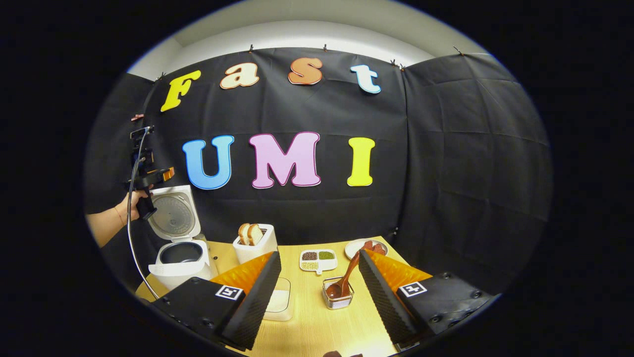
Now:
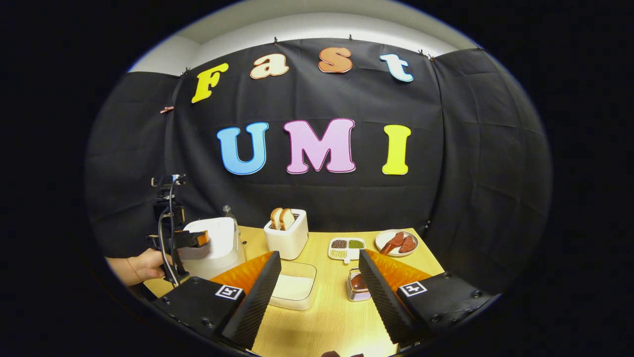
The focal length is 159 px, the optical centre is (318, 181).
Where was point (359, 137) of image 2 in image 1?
[324, 150]
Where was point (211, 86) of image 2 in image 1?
[181, 94]
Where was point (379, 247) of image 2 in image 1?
[349, 256]
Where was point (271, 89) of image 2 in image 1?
[239, 100]
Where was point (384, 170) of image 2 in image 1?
[349, 182]
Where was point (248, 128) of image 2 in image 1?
[214, 141]
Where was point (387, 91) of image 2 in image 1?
[353, 103]
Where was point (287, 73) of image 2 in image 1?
[256, 84]
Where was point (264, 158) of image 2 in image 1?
[230, 172]
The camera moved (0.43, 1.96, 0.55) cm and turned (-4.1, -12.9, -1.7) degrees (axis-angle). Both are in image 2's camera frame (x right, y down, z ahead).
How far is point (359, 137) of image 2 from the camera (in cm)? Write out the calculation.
Same point in image 1: (324, 150)
Lens distortion: too large to triangulate
Estimated depth ≈ 74.3 cm
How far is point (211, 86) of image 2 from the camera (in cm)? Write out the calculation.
Same point in image 1: (181, 94)
Lens distortion: too large to triangulate
Estimated depth ≈ 66.3 cm
